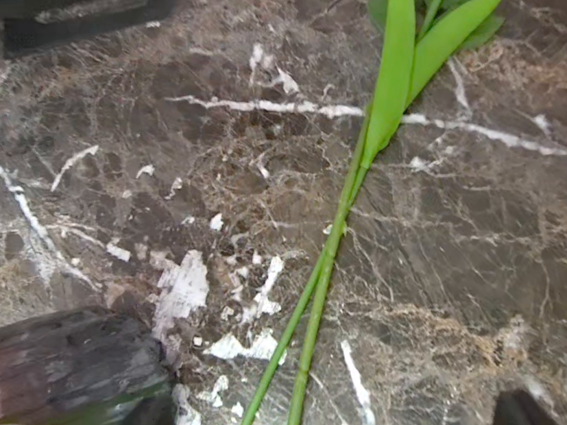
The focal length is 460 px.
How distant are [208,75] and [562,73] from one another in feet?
0.720

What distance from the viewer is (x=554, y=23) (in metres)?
0.247

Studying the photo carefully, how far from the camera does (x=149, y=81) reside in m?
0.321

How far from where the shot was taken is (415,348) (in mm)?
249

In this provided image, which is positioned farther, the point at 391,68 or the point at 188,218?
the point at 188,218

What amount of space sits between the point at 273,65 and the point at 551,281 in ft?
0.660

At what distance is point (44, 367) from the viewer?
0.686 ft

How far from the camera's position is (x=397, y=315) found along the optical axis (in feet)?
0.833

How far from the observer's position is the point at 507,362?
23.5 centimetres

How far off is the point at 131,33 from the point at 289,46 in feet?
0.395

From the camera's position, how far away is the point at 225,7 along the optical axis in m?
0.312

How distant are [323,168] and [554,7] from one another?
0.537 ft

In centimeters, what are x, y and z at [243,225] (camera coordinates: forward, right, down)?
(28.7, -2.3, 0.6)

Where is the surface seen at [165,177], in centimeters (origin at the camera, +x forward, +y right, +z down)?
(30.7, -7.5, -2.2)

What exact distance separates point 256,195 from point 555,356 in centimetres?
18.2

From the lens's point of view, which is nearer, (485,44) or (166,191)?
(485,44)

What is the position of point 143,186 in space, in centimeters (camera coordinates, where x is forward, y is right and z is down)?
(31.1, -9.0, -1.8)

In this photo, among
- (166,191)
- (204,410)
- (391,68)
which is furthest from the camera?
(166,191)

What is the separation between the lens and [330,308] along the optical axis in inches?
10.44

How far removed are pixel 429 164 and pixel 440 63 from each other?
2.24 inches

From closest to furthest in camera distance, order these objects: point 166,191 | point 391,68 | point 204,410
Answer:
point 391,68, point 204,410, point 166,191

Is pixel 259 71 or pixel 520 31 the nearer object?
pixel 520 31

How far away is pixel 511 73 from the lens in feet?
0.824
